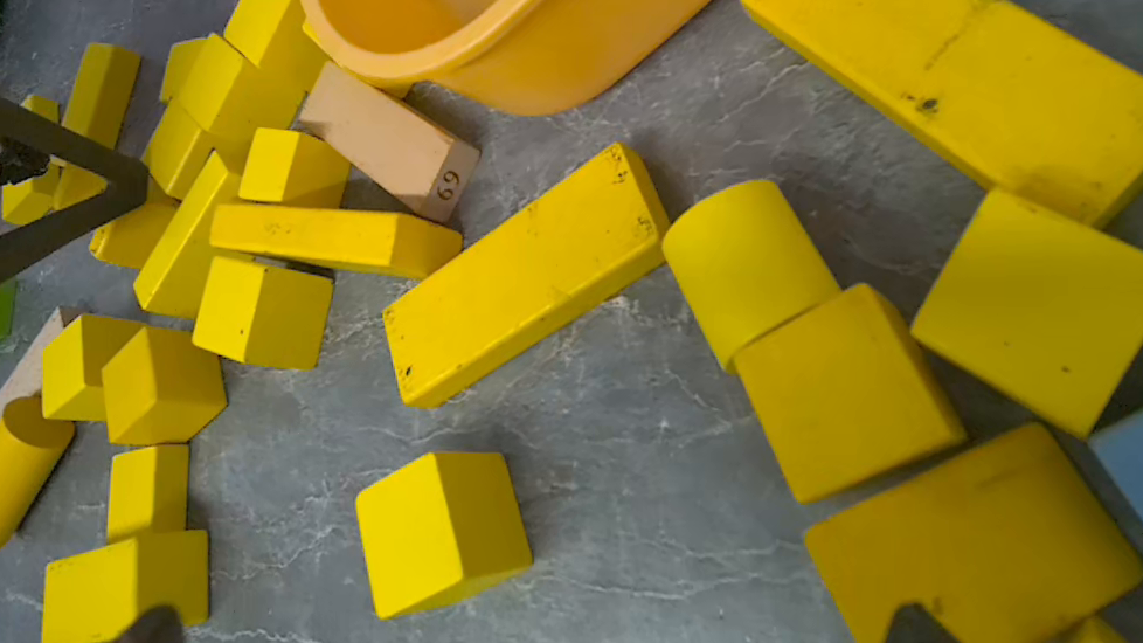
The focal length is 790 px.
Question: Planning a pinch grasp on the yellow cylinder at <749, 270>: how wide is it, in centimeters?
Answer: 2.8 centimeters

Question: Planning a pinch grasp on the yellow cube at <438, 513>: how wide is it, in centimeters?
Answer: 4.1 centimeters

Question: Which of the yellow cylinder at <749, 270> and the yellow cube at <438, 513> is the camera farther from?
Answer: the yellow cube

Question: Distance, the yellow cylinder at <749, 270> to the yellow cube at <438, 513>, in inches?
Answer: 3.7 inches

